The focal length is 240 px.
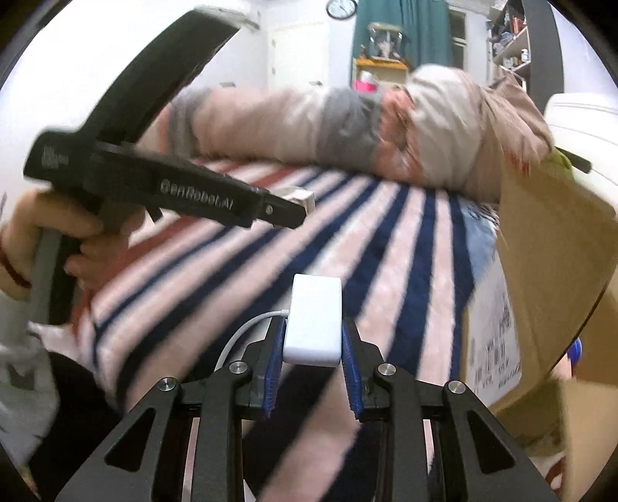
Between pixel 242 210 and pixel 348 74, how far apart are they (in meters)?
3.22

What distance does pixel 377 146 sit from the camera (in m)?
0.52

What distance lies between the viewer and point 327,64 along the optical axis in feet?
7.43

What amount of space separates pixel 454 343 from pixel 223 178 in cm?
23.1

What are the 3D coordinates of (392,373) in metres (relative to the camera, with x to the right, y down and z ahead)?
(0.030, 0.039, 0.075)

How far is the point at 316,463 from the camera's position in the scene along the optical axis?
4.50 inches

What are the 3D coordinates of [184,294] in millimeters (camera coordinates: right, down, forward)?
(-134, 33, 232)

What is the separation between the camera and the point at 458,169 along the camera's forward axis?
1.507 feet

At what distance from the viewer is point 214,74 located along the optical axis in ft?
6.48

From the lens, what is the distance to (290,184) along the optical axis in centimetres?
51.2

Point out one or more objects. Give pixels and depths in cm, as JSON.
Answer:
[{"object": "white adapter", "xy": [314, 320], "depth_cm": 11.3}]

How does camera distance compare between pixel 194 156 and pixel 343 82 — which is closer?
pixel 194 156

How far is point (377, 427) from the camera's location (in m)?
0.13

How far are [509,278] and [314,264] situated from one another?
0.21 meters

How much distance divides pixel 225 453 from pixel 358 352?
0.06m

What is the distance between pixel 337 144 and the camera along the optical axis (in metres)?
0.54

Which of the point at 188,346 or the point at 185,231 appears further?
the point at 185,231

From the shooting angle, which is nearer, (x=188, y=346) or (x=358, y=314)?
(x=188, y=346)
